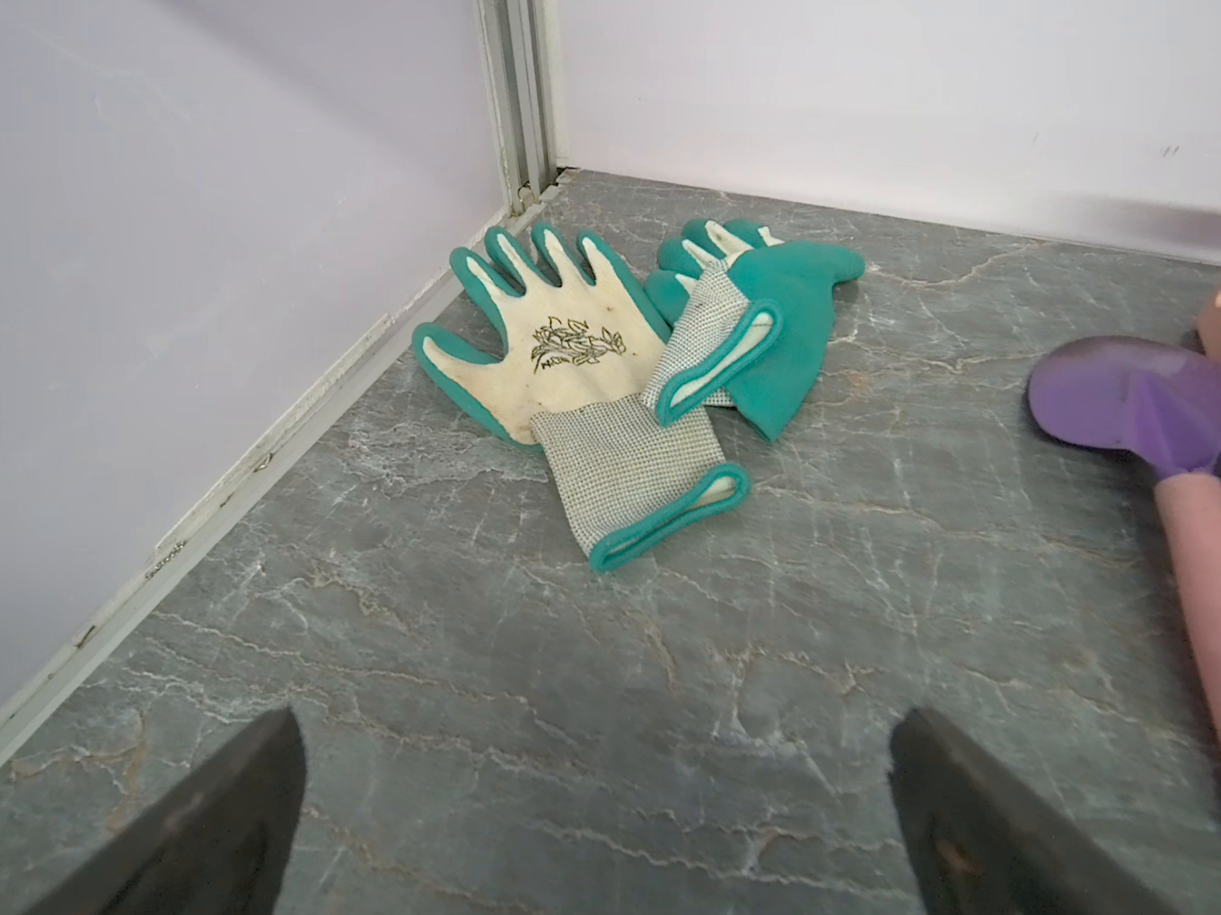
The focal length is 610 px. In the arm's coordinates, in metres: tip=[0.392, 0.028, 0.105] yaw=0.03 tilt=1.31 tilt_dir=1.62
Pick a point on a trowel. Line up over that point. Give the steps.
Trowel: pixel (1167, 431)
Spot straight below the gripper: (602, 899)
Gap right in the picture ≈ 0.206 m
Gap up in the picture ≈ 0.118 m
Picture right, in the arm's axes = (cos(yaw), sin(yaw)) = (cos(0.03), sin(0.03)) = (1.000, 0.030)
Picture up, in the arm's axes = (-sin(yaw), cos(yaw)) = (-0.030, 1.000)
Move = gap right × picture right + gap up × picture up = 0.206 × (1.000, 0.030) + 0.118 × (-0.030, 1.000) = (0.202, 0.124) m
Goal = tip + move = (0.392, 0.028) + (0.202, 0.124) = (0.594, 0.152) m
Length of the move = √(0.202² + 0.124²) = 0.237 m
Lined up before the move (within 0.02 m)? 0.237 ≥ 0.02, so no
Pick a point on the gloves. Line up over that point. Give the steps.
Gloves: pixel (583, 349)
Spot straight below the gripper: (602, 899)
Gap right in the picture ≈ -0.003 m
Gap up in the picture ≈ 0.194 m
Picture right, in the arm's axes = (cos(yaw), sin(yaw)) = (cos(0.03), sin(0.03)) = (1.000, 0.030)
Picture up, in the arm's axes = (-sin(yaw), cos(yaw)) = (-0.030, 1.000)
Move = gap right × picture right + gap up × picture up = -0.003 × (1.000, 0.030) + 0.194 × (-0.030, 1.000) = (-0.009, 0.194) m
Goal = tip + move = (0.392, 0.028) + (-0.009, 0.194) = (0.383, 0.222) m
Length of the move = √((-0.009)² + 0.194²) = 0.194 m
Lined up before the move (within 0.02 m)? 0.194 ≥ 0.02, so no
